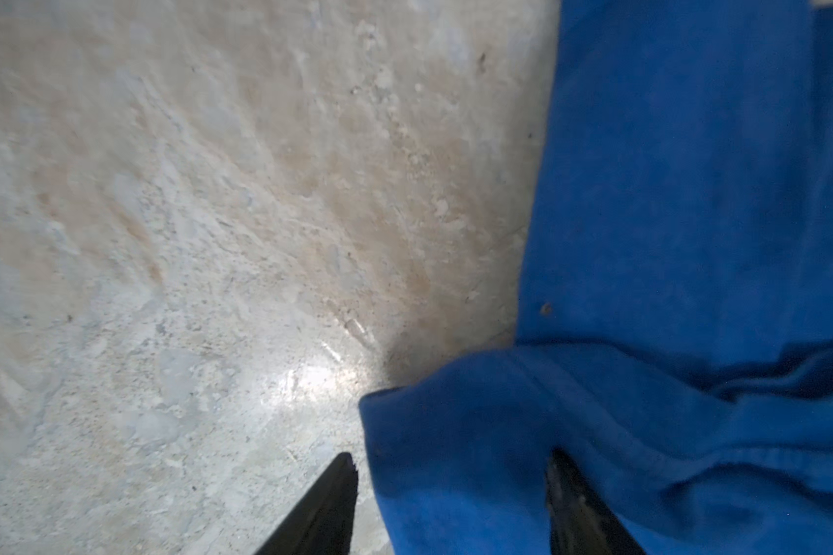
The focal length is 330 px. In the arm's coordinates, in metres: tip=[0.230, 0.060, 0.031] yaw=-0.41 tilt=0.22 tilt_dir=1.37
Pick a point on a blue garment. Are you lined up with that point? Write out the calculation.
Blue garment: at (717, 361)
Going straight down, the gripper lands at: (442, 419)
Error right in the image ≈ 0.074 m
Error up in the image ≈ 0.031 m
Image right, in the arm's axes = (cos(yaw), sin(yaw)) = (cos(-0.41), sin(-0.41)) = (0.917, -0.399)
Image up, in the arm's axes = (-sin(yaw), cos(yaw)) = (0.399, 0.917)
Move = error right × image right + error up × image up = 0.074 × (0.917, -0.399) + 0.031 × (0.399, 0.917) = (0.080, -0.001) m
Goal = tip + move = (0.230, 0.060) + (0.080, -0.001) = (0.310, 0.059) m
Distance to move = √(0.080² + (-0.001)²) = 0.080 m
Lined up (within 0.02 m)? 0.080 ≥ 0.02, so no
